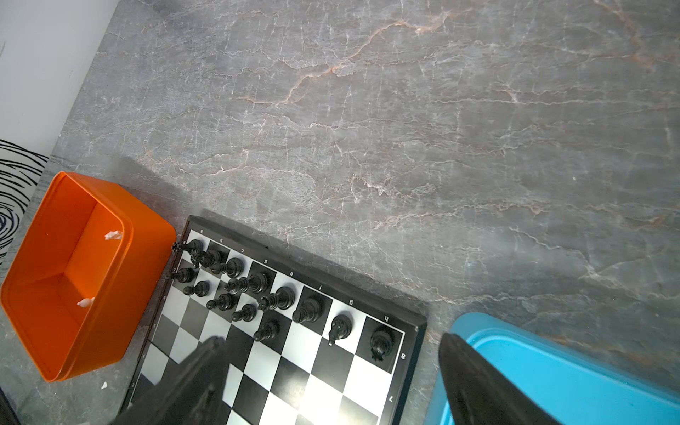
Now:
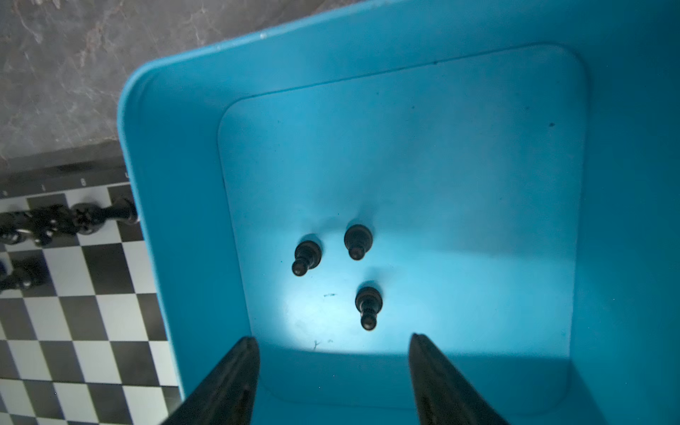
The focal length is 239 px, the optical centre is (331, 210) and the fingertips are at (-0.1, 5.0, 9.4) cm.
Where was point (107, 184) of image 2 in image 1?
[367, 314]
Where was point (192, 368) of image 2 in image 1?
out of view
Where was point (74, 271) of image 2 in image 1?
[305, 349]
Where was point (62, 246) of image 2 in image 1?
[309, 329]
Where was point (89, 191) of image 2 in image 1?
[351, 309]
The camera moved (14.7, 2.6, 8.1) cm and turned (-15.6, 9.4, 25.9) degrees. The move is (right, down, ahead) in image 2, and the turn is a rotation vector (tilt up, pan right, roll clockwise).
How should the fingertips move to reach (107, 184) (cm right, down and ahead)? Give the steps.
Same point in image 1: (367, 314)
Lens distortion: small
With the camera's turn undone = (367, 314) rotated by (15.6, -9.4, -25.9) degrees = (352, 229)
Shift in x = 352 − 107 = 245 px
Pixels from centre = 352 − 331 = 21 px
Depth = (focal length × move right − pixels from centre × move ahead) / shift = (239 × 14.7 − 21 × 8.1) / 245 = (3513.3 − 170.1) / 245 = 3343.2 / 245 = 13.6 cm
Right of the camera = (x − centre x) × depth / focal length = (107 − 331) × 13.6 / 239 = -12.7 cm
Down from the camera = (y − centre y) × depth / focal length = (184 − 210) × 13.6 / 239 = -1.5 cm
Offset = (right, down, depth) − fingertips = (-12.7, -1.5, 13.6) − (-0.1, 5.0, 9.4) = (-12.6, -6.5, 4.2) cm
Between the fingers? no
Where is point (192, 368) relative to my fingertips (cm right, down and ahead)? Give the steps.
Same point in image 1: out of view, so can't triangulate
Depth ≈ 10.5 cm
Right of the camera ≈ -6.1 cm
Down from the camera ≈ 6.5 cm
Offset = (right, down, depth) − fingertips = (-6.1, 6.5, 10.5) − (-0.1, 5.0, 9.4) = (-6.0, 1.5, 1.1) cm
Between the fingers? no
